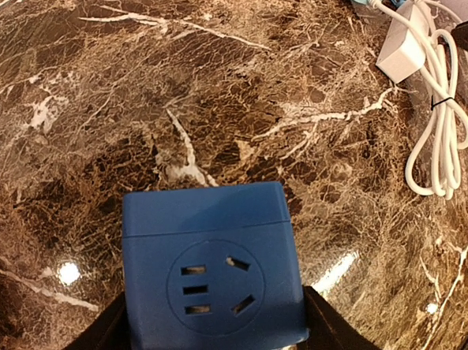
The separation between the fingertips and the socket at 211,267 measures 25 mm.
